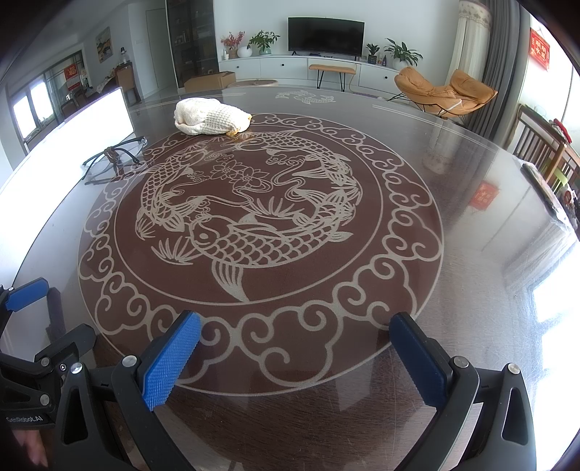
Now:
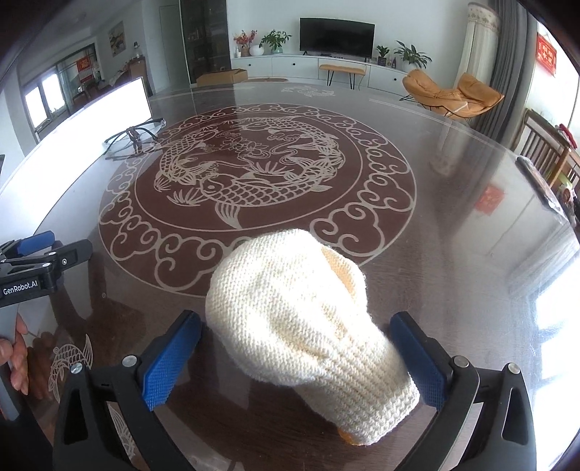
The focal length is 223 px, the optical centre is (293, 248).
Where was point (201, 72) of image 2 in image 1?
[189, 76]
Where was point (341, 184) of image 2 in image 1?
[362, 228]
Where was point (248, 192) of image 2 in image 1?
[251, 245]
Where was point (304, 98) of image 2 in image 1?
[303, 106]
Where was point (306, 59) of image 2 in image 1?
[295, 59]
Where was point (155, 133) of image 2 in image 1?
[135, 154]
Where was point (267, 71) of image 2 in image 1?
[255, 72]
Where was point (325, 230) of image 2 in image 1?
[351, 300]
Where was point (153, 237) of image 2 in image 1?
[141, 307]
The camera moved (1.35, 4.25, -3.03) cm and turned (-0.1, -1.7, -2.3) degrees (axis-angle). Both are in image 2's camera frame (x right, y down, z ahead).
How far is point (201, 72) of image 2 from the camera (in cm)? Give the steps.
Match in image 1: (189, 76)
Lens distortion: too large to triangulate
Estimated depth ≈ 232.8 cm
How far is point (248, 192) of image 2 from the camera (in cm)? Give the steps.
Match in image 1: (251, 245)
Lens distortion: small
With the camera's turn undone = (251, 245) rotated by (0.1, 1.7, 2.3) degrees = (258, 243)
Shift in y = 243 - 192 = 51 px
Pixels from centre = 243 - 248 = -5 px
Depth = (focal length × move down - pixels from centre × move ahead) / shift = (223 × 4.25 - (-5) × (-3.03)) / 51 = (947.75 - 15.15) / 51 = 932.6 / 51 = 18.3 cm
